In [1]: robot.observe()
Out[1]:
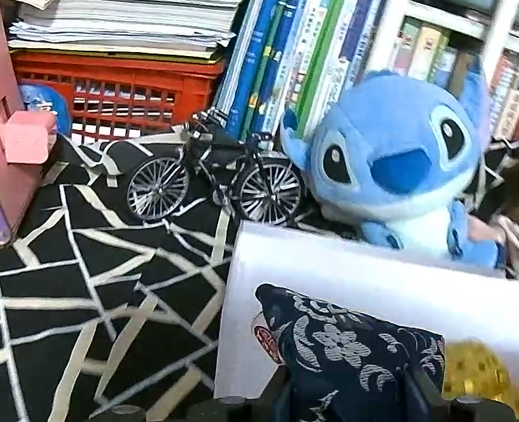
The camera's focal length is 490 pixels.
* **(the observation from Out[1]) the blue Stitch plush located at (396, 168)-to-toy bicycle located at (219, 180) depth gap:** 3.9 inches
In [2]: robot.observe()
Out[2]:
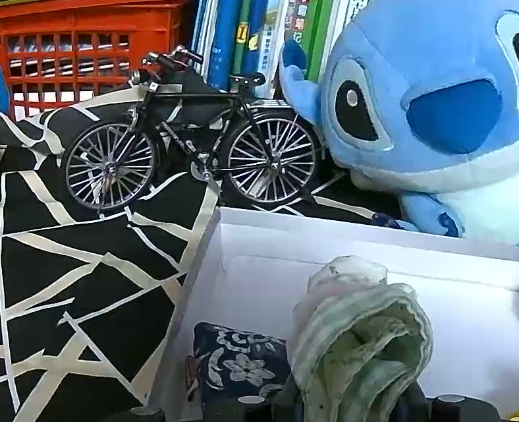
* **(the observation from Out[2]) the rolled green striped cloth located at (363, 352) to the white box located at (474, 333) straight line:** 6.3 inches
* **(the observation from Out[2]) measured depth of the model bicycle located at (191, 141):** 13.2 inches
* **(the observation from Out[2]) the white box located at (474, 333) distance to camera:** 9.6 inches
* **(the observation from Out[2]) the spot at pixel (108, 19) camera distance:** 12.2 inches
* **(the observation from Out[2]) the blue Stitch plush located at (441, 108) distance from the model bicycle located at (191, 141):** 6.8 inches
